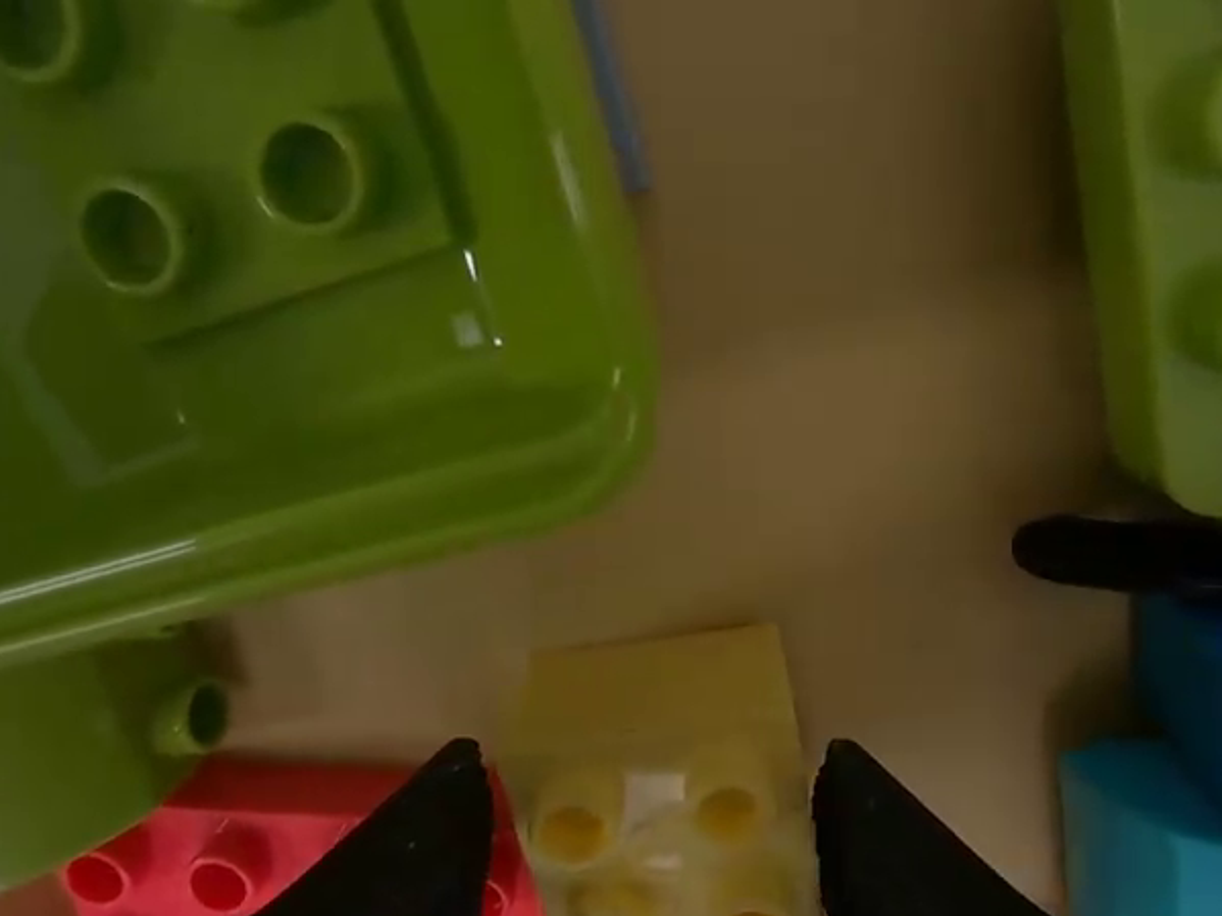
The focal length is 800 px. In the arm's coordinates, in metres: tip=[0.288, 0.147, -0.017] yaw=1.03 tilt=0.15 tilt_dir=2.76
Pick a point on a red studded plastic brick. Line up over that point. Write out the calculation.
Red studded plastic brick: pixel (253, 815)
Spot straight below the gripper: (649, 786)
Gap right in the picture: about -0.050 m
Gap up in the picture: about -0.007 m
Picture right, in the arm's axes = (cos(yaw), sin(yaw)) = (cos(1.03), sin(1.03)) = (0.515, 0.857)
Picture up, in the arm's axes = (-sin(yaw), cos(yaw)) = (-0.857, 0.515)
Move = gap right * picture right + gap up * picture up = -0.050 * (0.515, 0.857) + (-0.007) * (-0.857, 0.515) = (-0.020, -0.046) m
Target = tip + move = (0.288, 0.147) + (-0.020, -0.046) = (0.268, 0.101) m
Distance to move = sqrt((-0.020)^2 + (-0.046)^2) = 0.050 m
Lined up before the move (within 0.02 m)? 0.050 >= 0.02, so no
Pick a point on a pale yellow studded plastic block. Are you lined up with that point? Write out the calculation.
Pale yellow studded plastic block: pixel (659, 696)
Spot straight below the gripper: (649, 786)
Gap right in the picture: about 0.001 m
Gap up in the picture: about 0.014 m
Picture right, in the arm's axes = (cos(yaw), sin(yaw)) = (cos(1.03), sin(1.03)) = (0.515, 0.857)
Picture up, in the arm's axes = (-sin(yaw), cos(yaw)) = (-0.857, 0.515)
Move = gap right * picture right + gap up * picture up = 0.001 * (0.515, 0.857) + 0.014 * (-0.857, 0.515) = (-0.011, 0.008) m
Target = tip + move = (0.288, 0.147) + (-0.011, 0.008) = (0.277, 0.155) m
Distance to move = sqrt((-0.011)^2 + 0.008^2) = 0.014 m
Lined up (within 0.02 m)? 0.014 < 0.02, so yes
